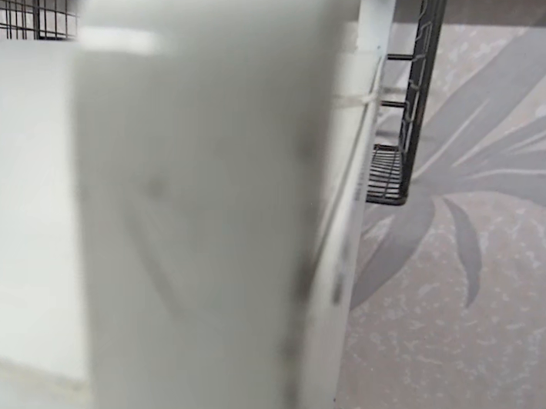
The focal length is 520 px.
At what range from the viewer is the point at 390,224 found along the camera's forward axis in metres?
0.499

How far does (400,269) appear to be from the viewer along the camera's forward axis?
0.509 meters

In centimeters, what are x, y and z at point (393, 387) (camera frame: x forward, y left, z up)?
(54.5, -11.8, -17.7)

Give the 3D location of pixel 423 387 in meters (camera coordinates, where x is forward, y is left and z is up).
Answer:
(0.538, -0.145, -0.172)

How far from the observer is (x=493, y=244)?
1.590 feet

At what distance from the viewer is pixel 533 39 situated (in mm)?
434

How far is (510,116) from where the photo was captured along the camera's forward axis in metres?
0.453

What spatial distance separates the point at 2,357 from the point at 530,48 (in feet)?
1.505

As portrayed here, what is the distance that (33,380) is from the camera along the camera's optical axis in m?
0.046

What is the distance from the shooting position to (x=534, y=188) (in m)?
0.465

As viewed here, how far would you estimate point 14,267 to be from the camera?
0.183ft

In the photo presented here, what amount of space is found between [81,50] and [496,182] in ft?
1.546

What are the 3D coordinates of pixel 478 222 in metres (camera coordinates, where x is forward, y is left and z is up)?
(0.482, -0.169, -0.017)

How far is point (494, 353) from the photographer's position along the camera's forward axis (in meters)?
0.513
